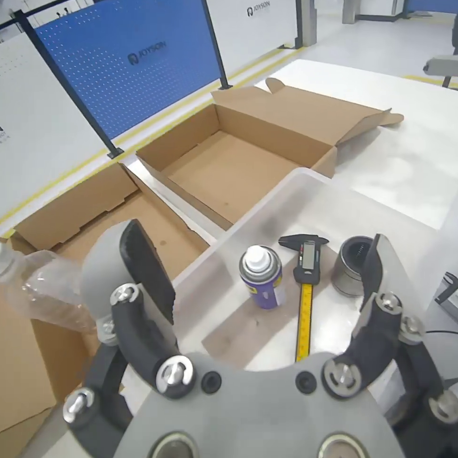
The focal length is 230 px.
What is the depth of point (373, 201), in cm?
25.7
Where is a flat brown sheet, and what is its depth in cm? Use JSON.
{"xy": [243, 336], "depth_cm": 27.8}
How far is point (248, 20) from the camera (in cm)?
242.8
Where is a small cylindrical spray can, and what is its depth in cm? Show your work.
Location: (261, 277)
Opposite edges: (241, 278), (282, 276)
Size in pixels = √((282 - 241)² + (278 - 276)²) = 41 px
Real size ≈ 4.0 cm
Depth = focal length · real size / size in pixels = 230 · 4.0 / 41 = 22.4 cm
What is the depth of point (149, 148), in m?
0.452
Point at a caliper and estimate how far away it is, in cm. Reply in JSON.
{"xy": [304, 290], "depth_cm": 29.1}
